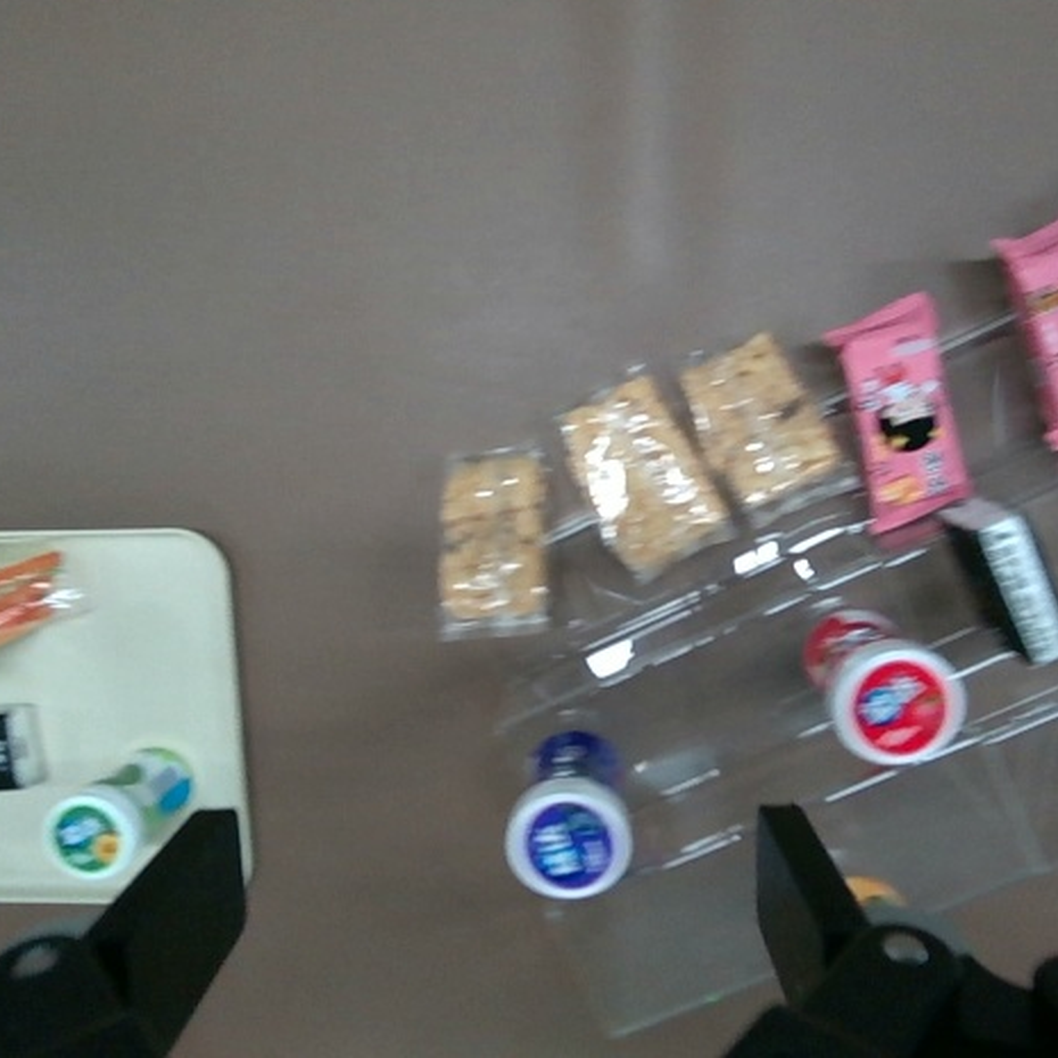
* **the blue-lidded bottle width across:** 5.3cm
* **nearest to cam (the blue-lidded bottle|the cream tray):** the blue-lidded bottle
* **depth to the green gum:** 52.1cm
* **3D distance between the cream tray @ (98, 647) and the green gum @ (98, 833):** 13.1cm
* **the blue-lidded bottle end-to-end length:** 8.8cm
